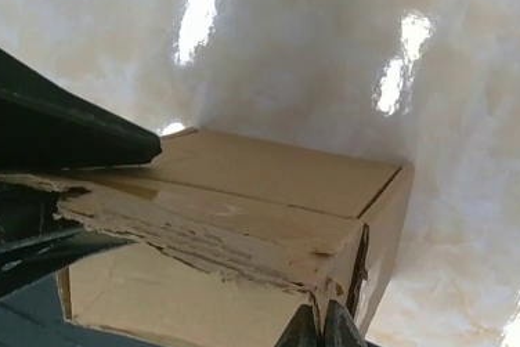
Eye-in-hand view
Prompt: Approach-axis distance from fingertips to the box at pixel [249, 228], please. [centimetres] Number only.
Response: 1.1

Prompt: In this wrist-cam shot, is the box at pixel [249, 228] right of the fingers?
Response: no

